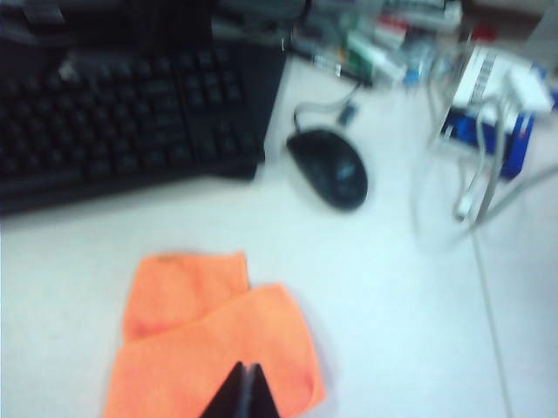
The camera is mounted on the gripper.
Q: If the orange rag at (194,321)'s image x-coordinate (increasing rightward) were mistakenly reported using the black mouse at (330,163)'s, would the value be too large or too small?
A: too large
Q: If something is placed just left of the black mouse at (330,163) in the picture, is it on the side of the black mouse at (330,163) that faces the orange rag at (194,321)?
A: yes
